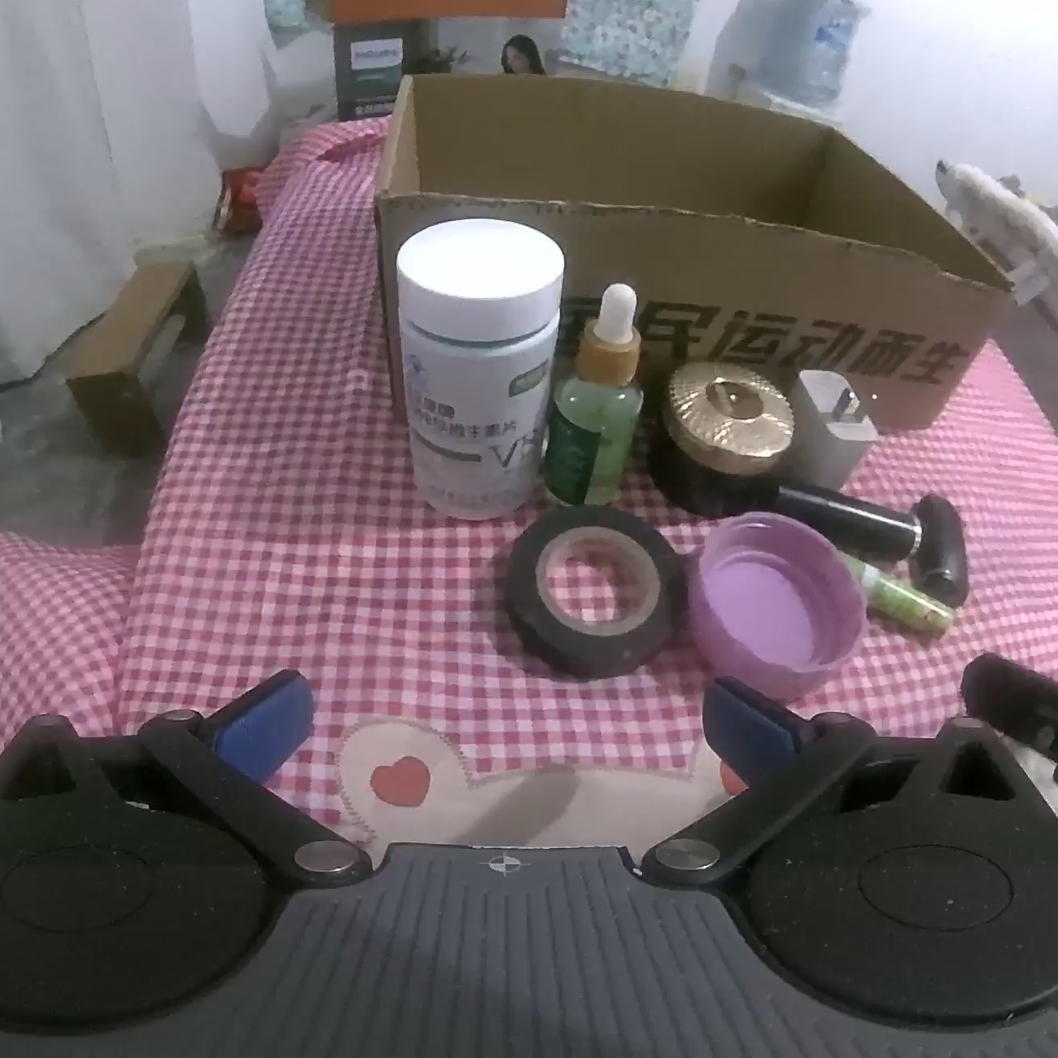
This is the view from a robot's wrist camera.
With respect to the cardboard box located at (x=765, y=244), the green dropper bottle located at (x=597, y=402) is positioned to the left in the frame.
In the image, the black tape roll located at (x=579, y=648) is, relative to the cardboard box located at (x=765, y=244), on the left.
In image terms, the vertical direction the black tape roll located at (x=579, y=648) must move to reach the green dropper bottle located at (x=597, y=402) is up.
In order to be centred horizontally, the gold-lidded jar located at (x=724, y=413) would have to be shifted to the left.
